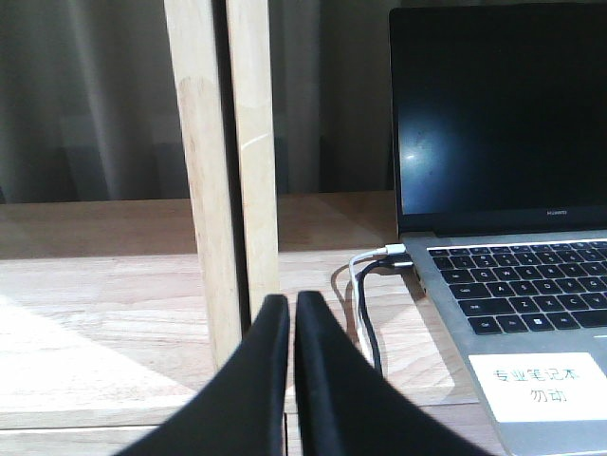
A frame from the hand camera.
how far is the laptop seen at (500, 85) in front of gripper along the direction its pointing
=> 0.354 m
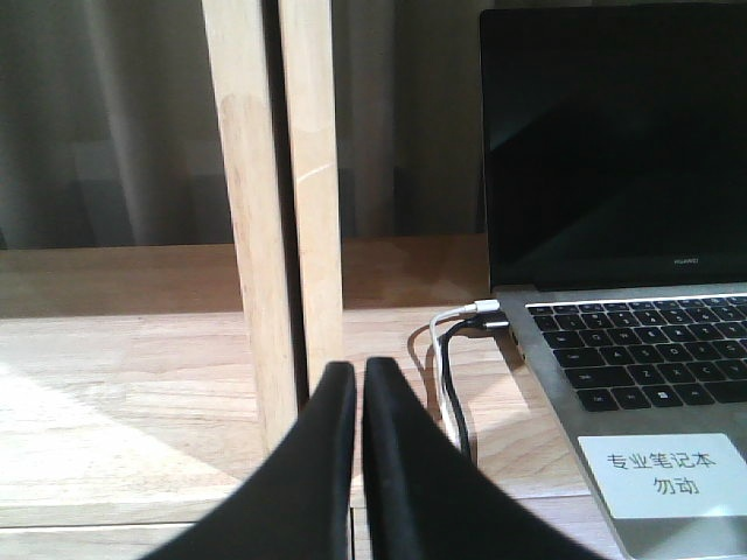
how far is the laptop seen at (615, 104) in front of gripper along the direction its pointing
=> 0.352 m
